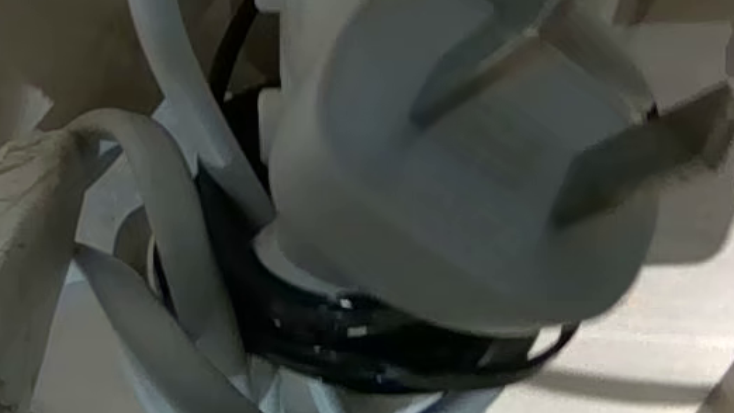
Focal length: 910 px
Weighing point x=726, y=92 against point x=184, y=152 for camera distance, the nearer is point x=184, y=152.
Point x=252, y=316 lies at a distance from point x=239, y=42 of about 3.8 cm.
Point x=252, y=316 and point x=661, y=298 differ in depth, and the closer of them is point x=252, y=316.
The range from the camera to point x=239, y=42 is 12.1 cm.
